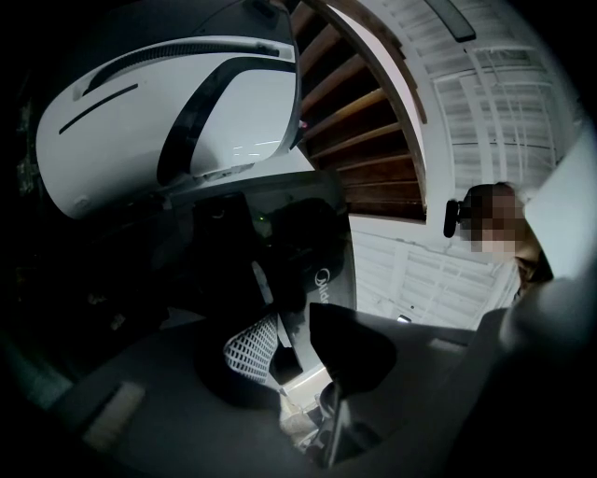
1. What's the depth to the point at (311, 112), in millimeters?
1196mm.
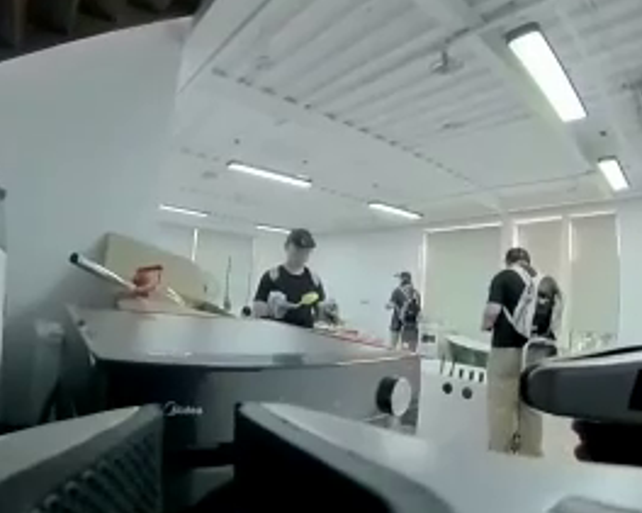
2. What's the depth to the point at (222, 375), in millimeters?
426mm.
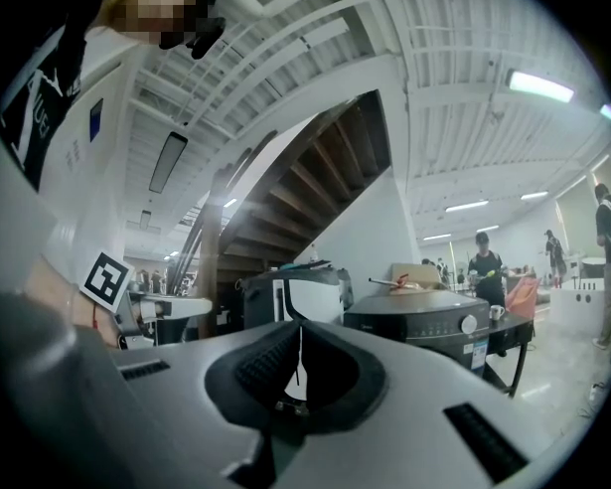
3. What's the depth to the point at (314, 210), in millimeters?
2009mm.
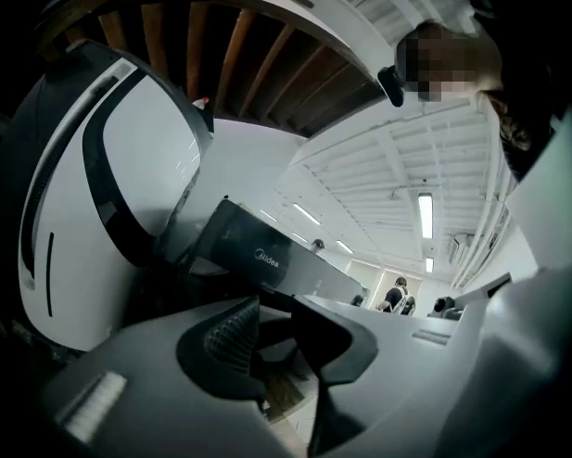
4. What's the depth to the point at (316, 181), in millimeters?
3138mm.
